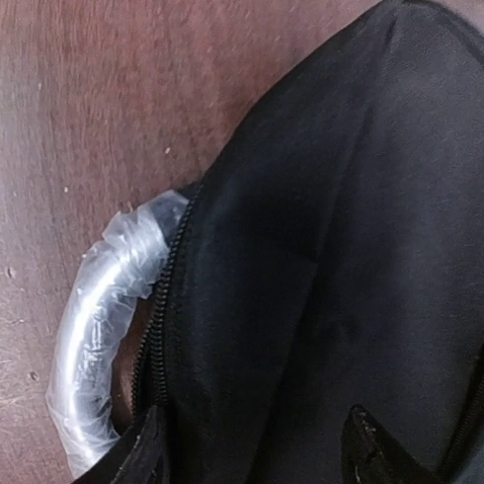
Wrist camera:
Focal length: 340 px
State whether the large black fabric backpack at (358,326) appears left or right of the gripper. Right.
In the wrist-mounted camera's picture, how far above or below the tool's aim does the large black fabric backpack appear? Up 3 mm.
Forward distance along the tool axis, fingertips to the large black fabric backpack? Approximately 43 mm.
